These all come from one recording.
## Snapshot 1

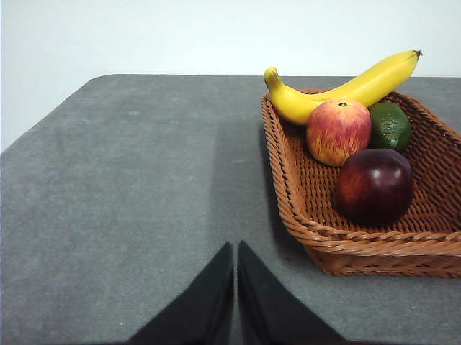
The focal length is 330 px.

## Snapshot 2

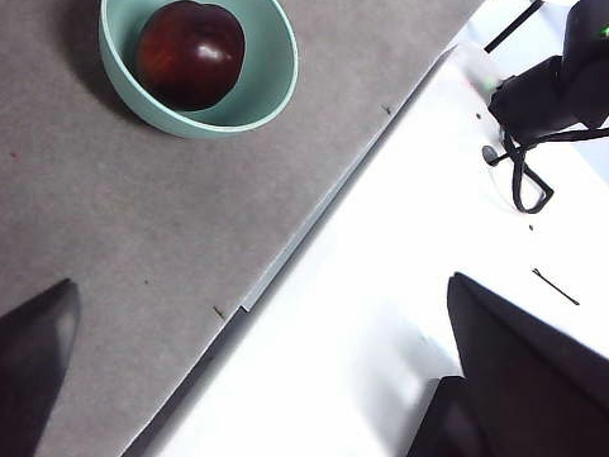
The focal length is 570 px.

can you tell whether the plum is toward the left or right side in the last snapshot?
left

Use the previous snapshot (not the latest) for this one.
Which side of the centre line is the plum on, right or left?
right

